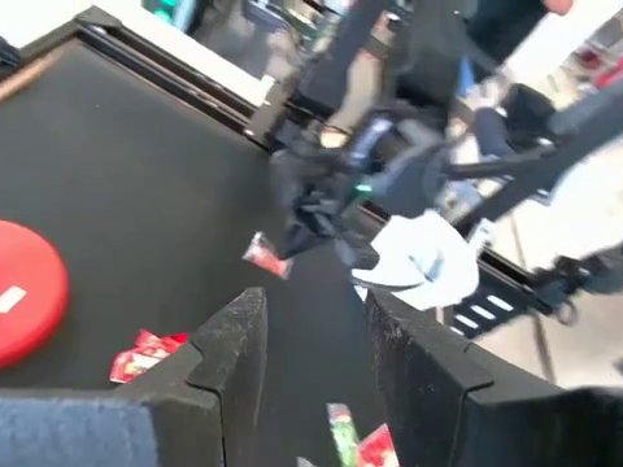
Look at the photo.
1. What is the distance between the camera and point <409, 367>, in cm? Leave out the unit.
8
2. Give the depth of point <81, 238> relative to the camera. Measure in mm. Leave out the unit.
453
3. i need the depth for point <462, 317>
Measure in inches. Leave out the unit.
36
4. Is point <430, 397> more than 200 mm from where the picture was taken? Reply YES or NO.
NO
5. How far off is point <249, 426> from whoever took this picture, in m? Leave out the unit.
0.08
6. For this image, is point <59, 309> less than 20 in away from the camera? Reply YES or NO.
YES
